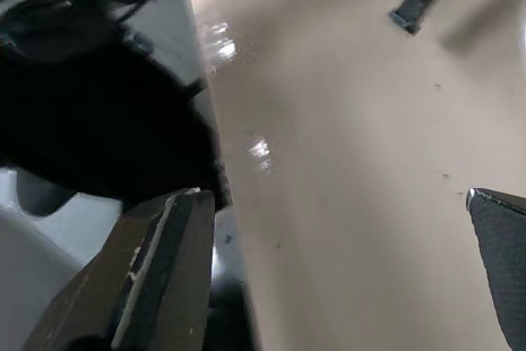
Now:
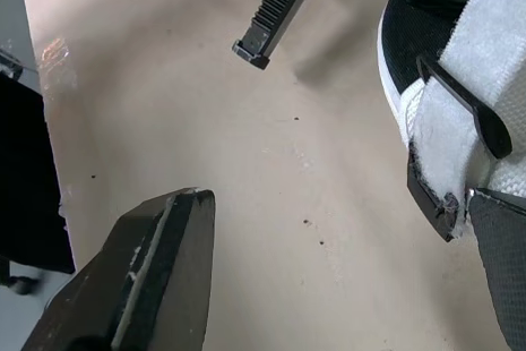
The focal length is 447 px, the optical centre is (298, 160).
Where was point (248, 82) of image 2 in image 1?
[394, 49]
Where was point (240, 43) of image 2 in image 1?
[397, 11]
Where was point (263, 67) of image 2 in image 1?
[414, 33]
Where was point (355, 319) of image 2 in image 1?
hidden
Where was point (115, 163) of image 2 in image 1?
[271, 116]
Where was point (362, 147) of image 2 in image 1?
[501, 110]
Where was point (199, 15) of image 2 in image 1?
out of view
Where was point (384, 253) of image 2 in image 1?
hidden
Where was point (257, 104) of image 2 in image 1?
[401, 69]
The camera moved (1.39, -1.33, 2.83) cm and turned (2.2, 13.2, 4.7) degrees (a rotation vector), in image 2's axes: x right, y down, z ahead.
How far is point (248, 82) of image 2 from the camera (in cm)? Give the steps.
Same point in image 1: (394, 49)
Lens distortion: small
With the camera's turn undone = (394, 49) rotated by (-2.2, -13.2, -4.7) degrees = (281, 66)
Shift in x = 281 - 248 = 33 px
Pixels from centre = 281 - 298 = -17 px
Depth = (focal length * move right - pixels from centre * move ahead) / shift = (447 * 1.39 - (-17) * 2.83) / 33 = (621.33 - (-48.11)) / 33 = 669.44 / 33 = 20.3 cm
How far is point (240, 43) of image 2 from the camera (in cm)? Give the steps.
Same point in image 1: (397, 11)
Lens distortion: small
With the camera's turn undone = (397, 11) rotated by (-2.2, -13.2, -4.7) degrees = (281, 30)
Shift in x = 281 - 240 = 41 px
Pixels from centre = 281 - 298 = -17 px
Depth = (focal length * move right - pixels from centre * move ahead) / shift = (447 * 1.39 - (-17) * 2.83) / 41 = (621.33 - (-48.11)) / 41 = 669.44 / 41 = 16.3 cm
